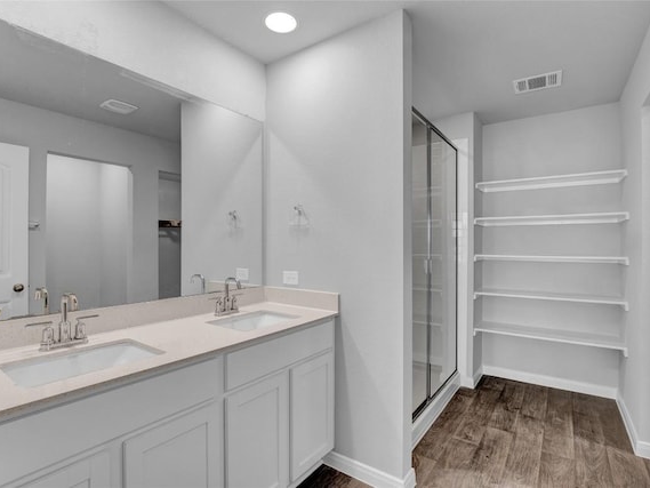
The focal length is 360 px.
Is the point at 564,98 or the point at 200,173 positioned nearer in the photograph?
the point at 200,173

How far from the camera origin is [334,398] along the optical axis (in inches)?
84.4

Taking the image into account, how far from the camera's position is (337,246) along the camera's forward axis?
2.16 metres

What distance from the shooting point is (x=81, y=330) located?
1531 mm

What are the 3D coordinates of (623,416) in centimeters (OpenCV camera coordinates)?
(227, 132, 279)

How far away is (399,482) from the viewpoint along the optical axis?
1.92 m

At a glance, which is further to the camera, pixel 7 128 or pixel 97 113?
pixel 97 113

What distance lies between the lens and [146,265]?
6.33 feet

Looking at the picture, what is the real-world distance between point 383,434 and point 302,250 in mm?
1148

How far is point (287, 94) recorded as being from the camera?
240 centimetres

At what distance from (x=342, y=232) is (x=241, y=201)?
0.75 metres

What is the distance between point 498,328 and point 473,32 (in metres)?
2.53

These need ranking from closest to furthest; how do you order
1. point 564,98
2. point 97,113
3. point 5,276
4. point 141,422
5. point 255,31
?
point 141,422
point 5,276
point 97,113
point 255,31
point 564,98

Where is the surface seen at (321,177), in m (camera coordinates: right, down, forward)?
(-0.02, -0.41, 2.22)

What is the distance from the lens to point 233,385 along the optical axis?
5.04 feet

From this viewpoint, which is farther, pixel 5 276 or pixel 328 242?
pixel 328 242

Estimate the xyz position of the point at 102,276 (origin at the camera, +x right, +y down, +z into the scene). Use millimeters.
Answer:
(-1064, 153, 1733)

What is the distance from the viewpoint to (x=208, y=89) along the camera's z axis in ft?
7.14

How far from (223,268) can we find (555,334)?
9.47 feet

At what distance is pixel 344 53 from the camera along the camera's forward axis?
2133 millimetres

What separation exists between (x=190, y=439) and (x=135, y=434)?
0.73 ft

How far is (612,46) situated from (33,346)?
11.3 ft

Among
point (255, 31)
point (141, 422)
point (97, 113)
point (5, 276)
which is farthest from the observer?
point (255, 31)
